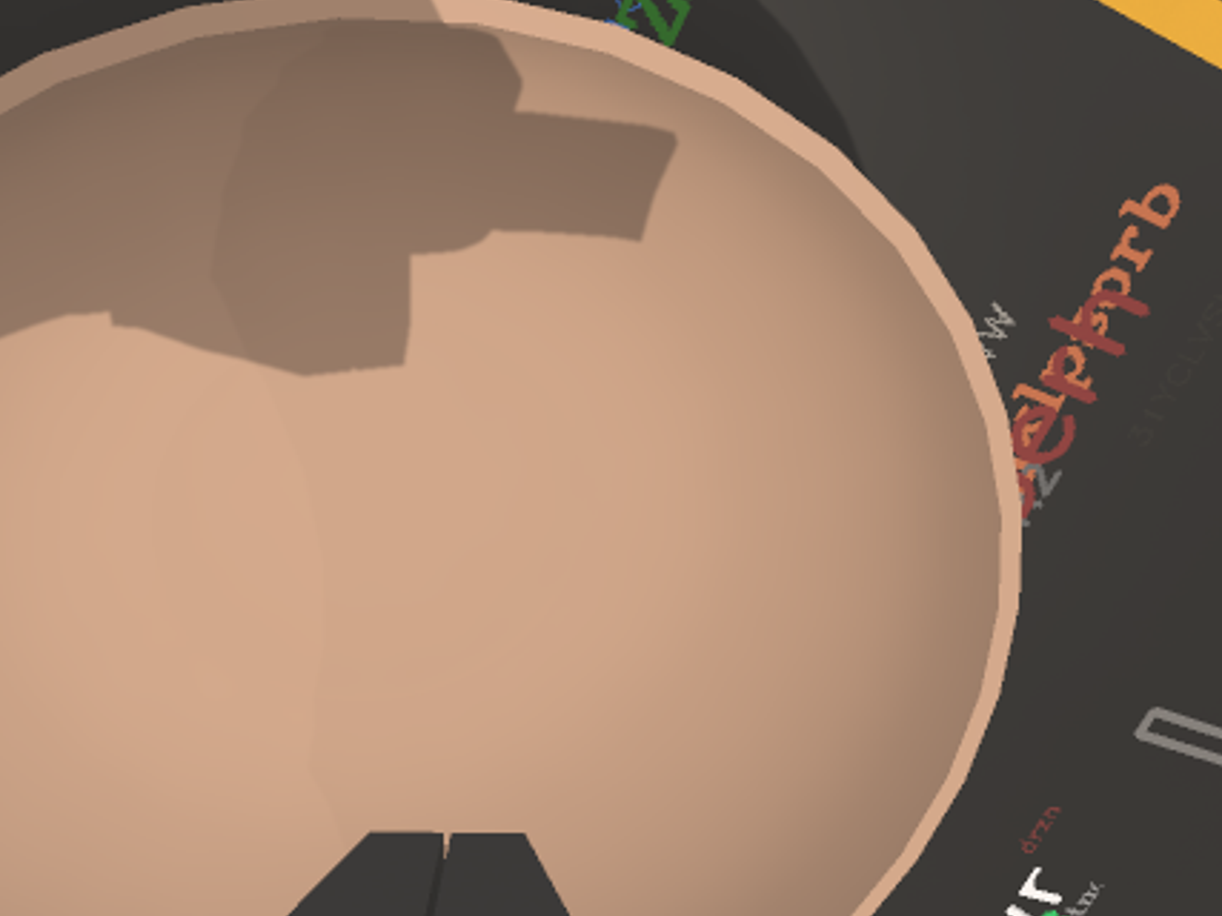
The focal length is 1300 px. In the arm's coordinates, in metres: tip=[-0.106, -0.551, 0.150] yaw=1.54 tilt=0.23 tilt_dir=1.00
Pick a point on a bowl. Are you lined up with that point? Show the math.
Bowl: pixel (324, 528)
Going straight down, the gripper lands at: (382, 472)
Offset right in the image ≈ -0.009 m
Offset up in the image ≈ -0.009 m
Image right, in the arm's axes = (cos(yaw), sin(yaw)) = (cos(1.54), sin(1.54)) = (0.031, 1.000)
Image up, in the arm's axes = (-sin(yaw), cos(yaw)) = (-1.000, 0.031)
Move = offset right × image right + offset up × image up = -0.009 × (0.031, 1.000) + (-0.009) × (-1.000, 0.031) = (0.009, -0.009) m
New position = tip + move = (-0.106, -0.551) + (0.009, -0.009) = (-0.097, -0.560) m
Length of the move = √(0.009² + (-0.009)²) = 0.013 m
Lined up (within 0.02 m)? 0.013 < 0.02, so yes
